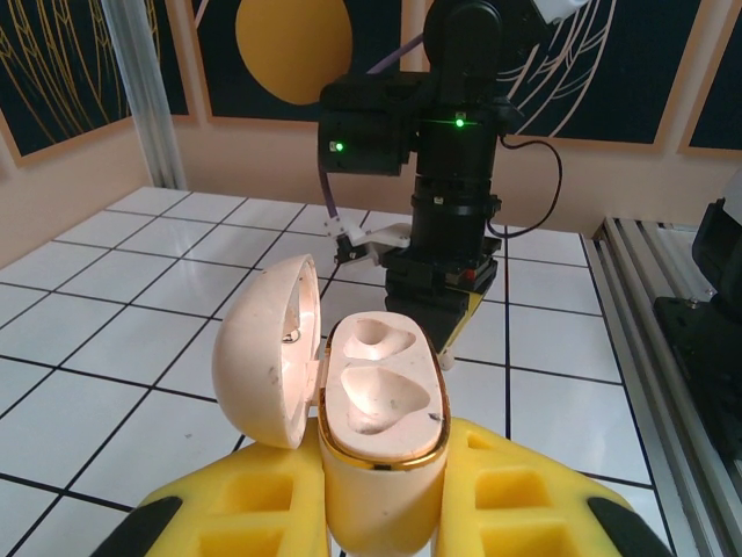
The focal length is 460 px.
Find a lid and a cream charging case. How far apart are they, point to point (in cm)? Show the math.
Lid: pixel (263, 366), depth ≈ 6.7 cm
Cream charging case: pixel (377, 389), depth ≈ 8.3 cm
Gap across the image ≈ 1.8 cm
Depth gap = 8.3 - 6.7 = 1.6 cm
Distance = sqrt(gap across the image^2 + depth gap^2) = sqrt(1.8^2 + 1.6^2) = 2.4 cm
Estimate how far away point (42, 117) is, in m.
0.584
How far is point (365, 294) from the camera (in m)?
0.513
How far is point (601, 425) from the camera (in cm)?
36.3
